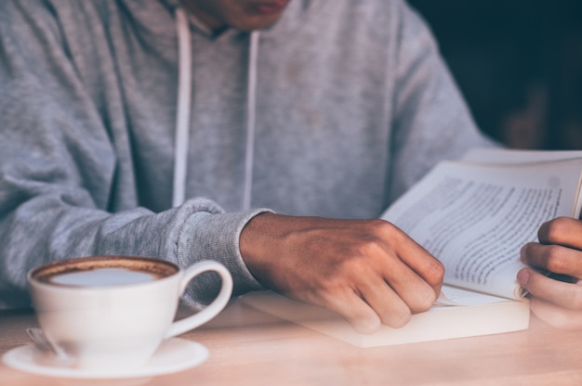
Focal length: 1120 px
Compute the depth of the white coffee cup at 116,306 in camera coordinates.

I'd estimate 64.5 centimeters.

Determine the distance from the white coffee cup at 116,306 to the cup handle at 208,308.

It's about 8.0 centimeters.

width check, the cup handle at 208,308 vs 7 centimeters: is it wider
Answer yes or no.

No.

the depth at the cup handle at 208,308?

I'd say 70.8 centimeters.

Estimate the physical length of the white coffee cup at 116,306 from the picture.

11.4 centimeters or so.

